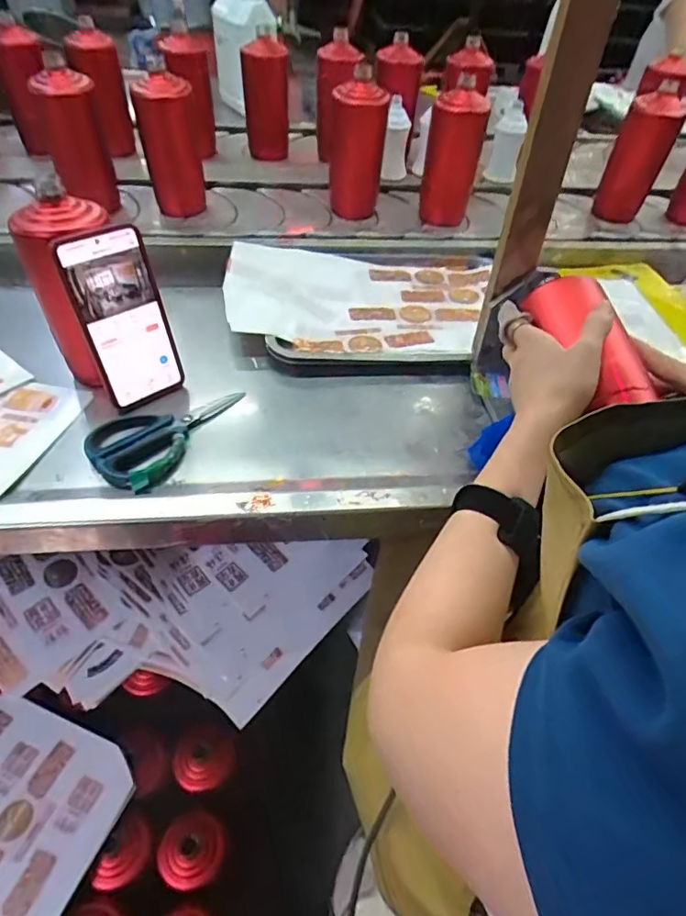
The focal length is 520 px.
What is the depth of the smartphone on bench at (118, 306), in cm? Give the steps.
Endpoints: (91, 231), (152, 401)
Real size: about 17.5 cm
Size in pixels = sqrt((152 - 91)^2 + (401 - 231)^2) = 181 px
Depth = focal length * real size / size in pixels = 520 * 17.5 / 181 = 50.3 cm
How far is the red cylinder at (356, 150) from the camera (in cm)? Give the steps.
Endpoints: (364, 60), (350, 220)
Real size: about 25.5 cm
Size in pixels = sqrt((364 - 350)^2 + (220 - 60)^2) = 161 px
Depth = focal length * real size / size in pixels = 520 * 25.5 / 161 = 82.4 cm
